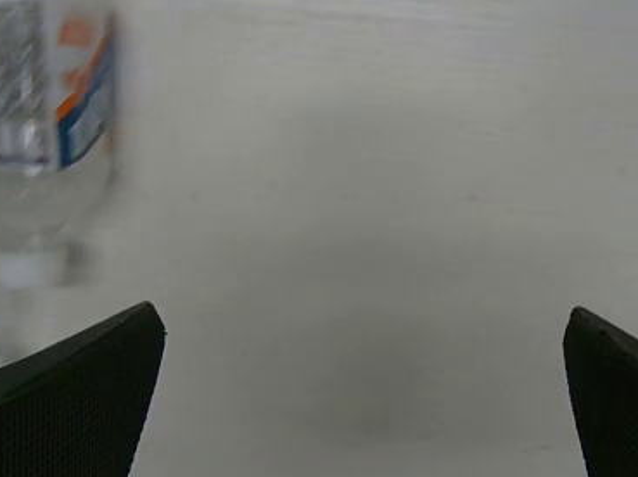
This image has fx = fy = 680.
how far ahead along the gripper direction is the labelled bottle
[mm] Tell me briefly.
Approximately 140 mm.
